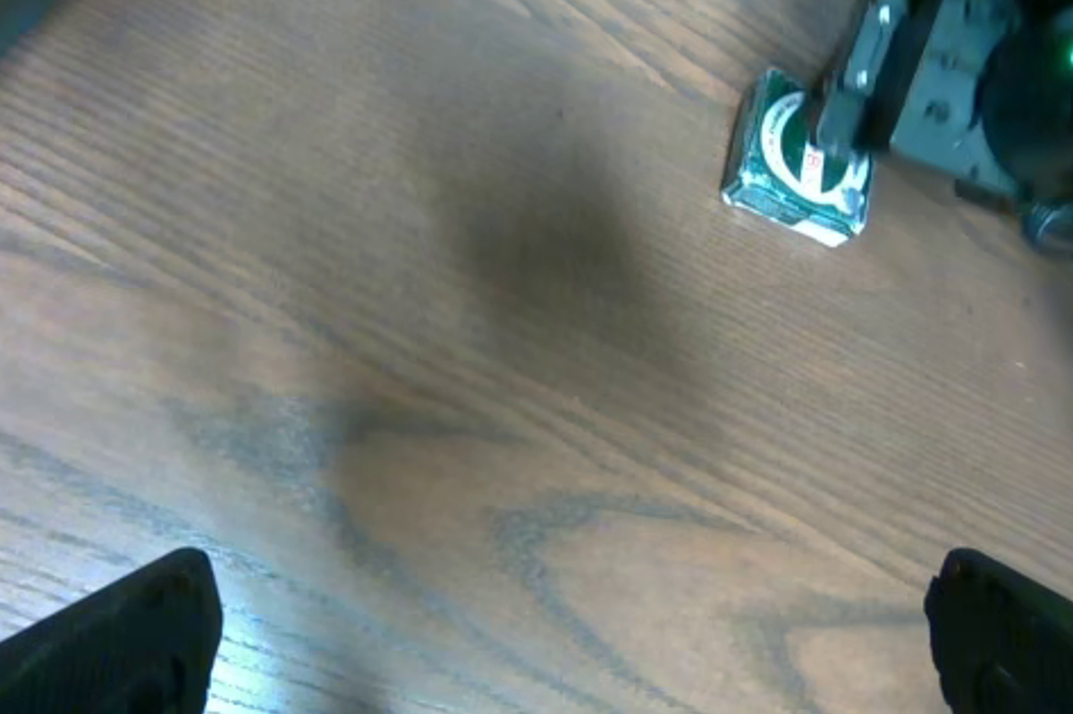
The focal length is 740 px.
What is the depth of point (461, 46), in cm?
31.8
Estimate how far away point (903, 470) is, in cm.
33.2
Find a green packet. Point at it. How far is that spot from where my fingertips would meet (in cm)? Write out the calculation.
Where the fingertips would meet: at (561, 595), depth ≈ 9.5 cm
Green packet: at (801, 187), depth ≈ 32.0 cm
Forward = object depth - fingertip depth = 32.0 - 9.5 = 22.5 cm
Right of the fingertips ≈ 10.2 cm
Down from the fingertips ≈ -9.8 cm
Straight-line distance = √(forward² + right² + down²) = √(22.5² + 10.2² + (-9.8)²) = 26.6 cm
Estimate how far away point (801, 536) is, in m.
0.31
